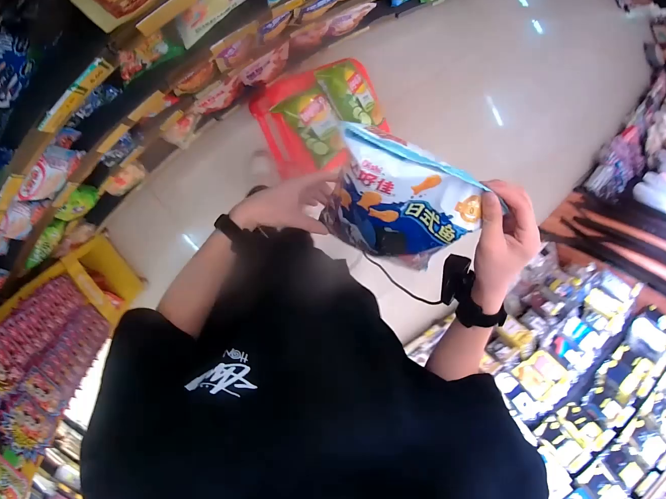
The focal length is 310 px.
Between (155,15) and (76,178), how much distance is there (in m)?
0.445

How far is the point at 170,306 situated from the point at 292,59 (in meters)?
0.986

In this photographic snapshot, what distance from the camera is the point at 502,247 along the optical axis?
0.275 m

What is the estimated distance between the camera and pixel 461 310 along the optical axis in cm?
35.7

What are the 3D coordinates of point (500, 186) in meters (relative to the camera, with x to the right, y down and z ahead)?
(0.165, -0.061, 0.271)

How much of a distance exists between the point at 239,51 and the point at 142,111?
28.9 centimetres

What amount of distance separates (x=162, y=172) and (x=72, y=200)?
1.605 feet

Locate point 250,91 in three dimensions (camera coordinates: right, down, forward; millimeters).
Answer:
(-309, -596, 1033)

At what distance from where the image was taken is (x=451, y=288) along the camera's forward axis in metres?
0.380

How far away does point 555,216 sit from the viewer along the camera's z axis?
4.801 ft

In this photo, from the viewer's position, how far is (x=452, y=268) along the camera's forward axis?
0.373m

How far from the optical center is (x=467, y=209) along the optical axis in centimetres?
28.2

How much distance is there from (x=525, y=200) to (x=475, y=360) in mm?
223

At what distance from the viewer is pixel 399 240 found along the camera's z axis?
0.344m

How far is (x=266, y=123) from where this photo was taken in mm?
1015

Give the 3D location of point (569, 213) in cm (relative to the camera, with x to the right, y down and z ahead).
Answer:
(138.9, -20.1, 142.9)

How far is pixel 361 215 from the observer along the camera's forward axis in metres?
0.332

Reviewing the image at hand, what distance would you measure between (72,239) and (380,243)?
1.140m
